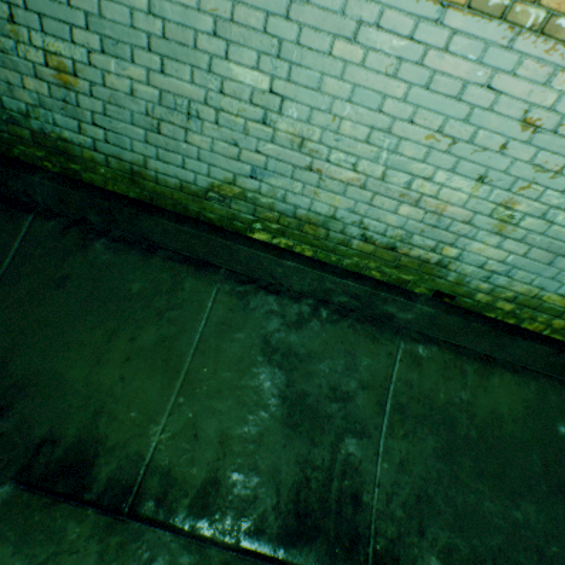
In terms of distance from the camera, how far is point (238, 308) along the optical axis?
2961mm

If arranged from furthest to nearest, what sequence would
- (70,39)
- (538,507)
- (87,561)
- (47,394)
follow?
(538,507) > (47,394) > (87,561) > (70,39)

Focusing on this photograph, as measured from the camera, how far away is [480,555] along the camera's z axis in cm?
266

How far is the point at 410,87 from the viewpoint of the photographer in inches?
77.4

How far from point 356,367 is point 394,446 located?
494 mm

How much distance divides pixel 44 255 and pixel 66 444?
113 centimetres

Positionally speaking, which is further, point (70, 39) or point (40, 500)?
point (40, 500)

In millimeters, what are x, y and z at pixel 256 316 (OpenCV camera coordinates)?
(-159, 196, 2961)

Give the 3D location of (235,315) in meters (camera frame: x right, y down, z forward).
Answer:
(-0.29, 0.19, 2.95)

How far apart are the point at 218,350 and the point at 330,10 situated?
1999mm

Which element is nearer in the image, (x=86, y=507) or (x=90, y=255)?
(x=86, y=507)

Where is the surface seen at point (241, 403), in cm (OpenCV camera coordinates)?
(-24, 69, 282)

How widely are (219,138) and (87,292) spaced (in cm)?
129

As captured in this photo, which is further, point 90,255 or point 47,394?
point 90,255

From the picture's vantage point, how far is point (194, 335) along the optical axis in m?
2.91

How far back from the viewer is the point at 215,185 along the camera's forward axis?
2.68 meters

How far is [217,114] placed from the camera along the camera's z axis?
2313 millimetres

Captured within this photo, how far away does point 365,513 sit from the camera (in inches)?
105

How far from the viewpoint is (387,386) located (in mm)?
2964

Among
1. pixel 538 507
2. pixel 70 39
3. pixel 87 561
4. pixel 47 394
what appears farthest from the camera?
pixel 538 507

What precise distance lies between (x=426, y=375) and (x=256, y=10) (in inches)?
92.3

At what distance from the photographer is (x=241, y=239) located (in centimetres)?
290

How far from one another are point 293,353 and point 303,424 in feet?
1.35
